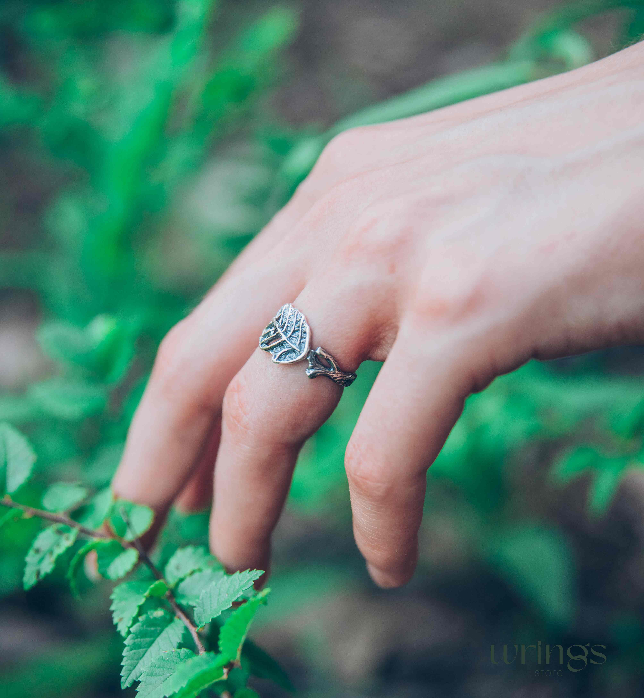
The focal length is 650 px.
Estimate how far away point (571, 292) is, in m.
0.11
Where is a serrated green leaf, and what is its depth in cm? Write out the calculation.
Location: (150, 643)
Opposite edges: (120, 687), (174, 618)
Size in pixels = √((174 − 120)² + (687 − 618)²) = 88 px
Real size ≈ 1.5 cm
Depth = focal length × real size / size in pixels = 650 × 1.5 / 88 = 11.1 cm
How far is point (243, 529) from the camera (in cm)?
14.5
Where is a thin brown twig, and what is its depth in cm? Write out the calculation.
Location: (168, 592)
Opposite edges: (120, 509), (204, 652)
Size in pixels = √((204 − 120)² + (652 − 509)²) = 166 px
Real size ≈ 3.1 cm
Depth = focal length × real size / size in pixels = 650 × 3.1 / 166 = 12.1 cm
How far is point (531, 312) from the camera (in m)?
0.11
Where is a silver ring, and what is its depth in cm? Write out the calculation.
Location: (298, 346)
Opposite edges: (270, 322), (348, 385)
Size in pixels = √((348 − 270)² + (385 − 322)²) = 100 px
Real size ≈ 2.0 cm
Depth = focal length × real size / size in pixels = 650 × 2.0 / 100 = 13.0 cm
